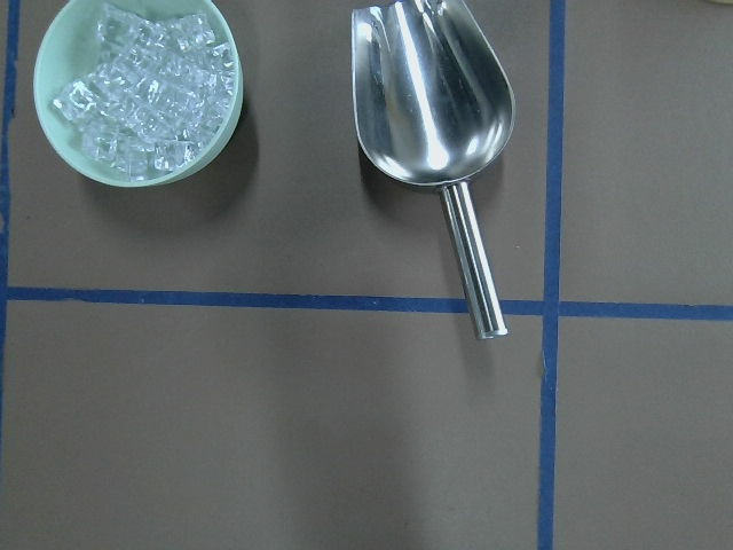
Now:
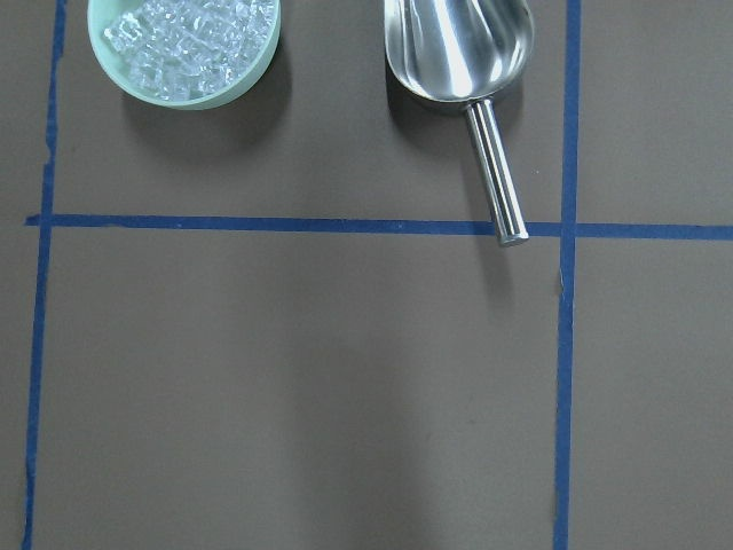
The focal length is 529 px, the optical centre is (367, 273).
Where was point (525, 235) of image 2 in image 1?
[503, 331]
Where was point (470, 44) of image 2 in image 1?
[445, 110]
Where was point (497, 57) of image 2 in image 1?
[474, 129]
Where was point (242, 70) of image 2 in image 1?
[203, 143]
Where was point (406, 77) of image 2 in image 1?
[376, 154]
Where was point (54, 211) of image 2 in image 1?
[9, 284]
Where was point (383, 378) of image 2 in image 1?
[358, 463]
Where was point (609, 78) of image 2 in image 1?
[595, 147]
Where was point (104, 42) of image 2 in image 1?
[53, 113]
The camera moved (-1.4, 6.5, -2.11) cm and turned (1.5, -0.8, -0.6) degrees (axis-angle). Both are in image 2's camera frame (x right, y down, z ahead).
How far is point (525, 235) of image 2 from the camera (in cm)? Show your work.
Same point in image 1: (503, 331)
Lens distortion: small
Corrected for the turn = (503, 331) rotated by (-1.5, 0.8, 0.6) degrees = (511, 347)
Disparity in y = 347 − 235 = 112 px
Pixels from centre = 347 − 273 = 74 px
Depth = (focal length × move down − pixels from centre × move ahead) ÷ disparity = (529 × 6.5 − 74 × (-2.11)) ÷ 112 = (3438.5 − (-156.14)) ÷ 112 = 3594.64 ÷ 112 = 32.1 cm
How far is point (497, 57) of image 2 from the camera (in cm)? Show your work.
Same point in image 1: (474, 129)
Lens distortion: small
Corrected for the turn = (474, 129) rotated by (-1.5, 0.8, 0.6) degrees = (482, 145)
Disparity in y = 145 − 57 = 88 px
Pixels from centre = 145 − 273 = -128 px
Depth = (focal length × move down − pixels from centre × move ahead) ÷ disparity = (529 × 6.5 − (-128) × (-2.11)) ÷ 88 = (3438.5 − 270.08) ÷ 88 = 3168.42 ÷ 88 = 36.0 cm
